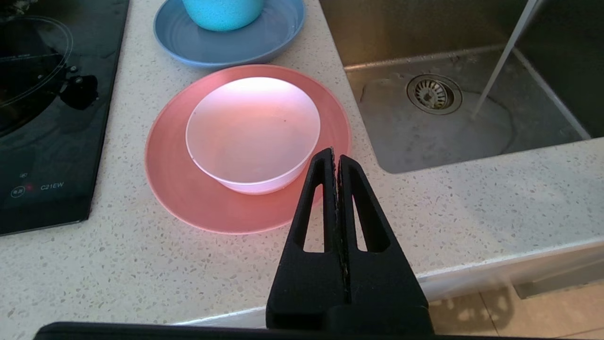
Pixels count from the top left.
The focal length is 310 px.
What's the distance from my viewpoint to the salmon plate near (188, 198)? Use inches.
Approximately 11.3 inches.

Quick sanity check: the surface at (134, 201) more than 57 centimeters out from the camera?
No.

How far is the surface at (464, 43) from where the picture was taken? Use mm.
Approximately 708 millimeters.

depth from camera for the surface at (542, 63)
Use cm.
Approximately 66.5 centimeters.

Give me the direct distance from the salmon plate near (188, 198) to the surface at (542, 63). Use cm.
Approximately 78.0 centimeters.

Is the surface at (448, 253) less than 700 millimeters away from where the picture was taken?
Yes.

